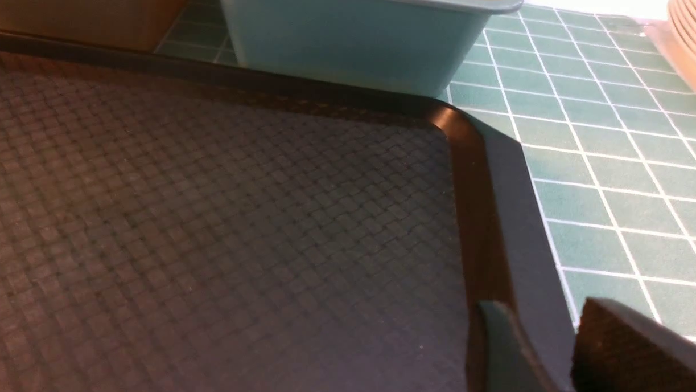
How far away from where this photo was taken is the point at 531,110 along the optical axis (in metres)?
0.430

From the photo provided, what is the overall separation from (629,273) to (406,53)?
208 millimetres

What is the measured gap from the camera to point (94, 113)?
0.345 meters

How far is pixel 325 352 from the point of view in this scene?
0.236m

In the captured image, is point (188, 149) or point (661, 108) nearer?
point (188, 149)

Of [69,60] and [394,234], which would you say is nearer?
[394,234]

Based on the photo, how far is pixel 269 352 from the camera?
0.233 m

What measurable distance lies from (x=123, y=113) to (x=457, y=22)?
0.761 ft

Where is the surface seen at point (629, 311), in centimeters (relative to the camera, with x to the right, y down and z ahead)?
(5.5, 2.2, 10.0)

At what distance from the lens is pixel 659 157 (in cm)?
39.8

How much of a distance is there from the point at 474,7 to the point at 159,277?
0.820ft

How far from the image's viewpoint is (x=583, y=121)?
0.426 metres

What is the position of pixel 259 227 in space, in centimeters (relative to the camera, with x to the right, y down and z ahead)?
(-5.0, 1.7, 28.9)

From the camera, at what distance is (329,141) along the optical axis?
35.7 cm

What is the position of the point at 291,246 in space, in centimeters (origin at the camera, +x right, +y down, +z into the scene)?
(-3.1, 2.8, 28.1)

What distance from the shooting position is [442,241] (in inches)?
11.74

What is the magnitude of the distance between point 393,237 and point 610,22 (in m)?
0.460

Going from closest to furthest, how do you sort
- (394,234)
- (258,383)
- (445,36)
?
(258,383) → (394,234) → (445,36)

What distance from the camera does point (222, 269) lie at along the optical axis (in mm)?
264

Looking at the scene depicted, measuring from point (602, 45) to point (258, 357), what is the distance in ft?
1.616

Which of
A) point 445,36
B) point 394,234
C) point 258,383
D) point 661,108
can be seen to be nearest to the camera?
point 258,383

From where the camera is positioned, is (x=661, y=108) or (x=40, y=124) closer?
(x=40, y=124)

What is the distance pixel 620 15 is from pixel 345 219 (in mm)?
502
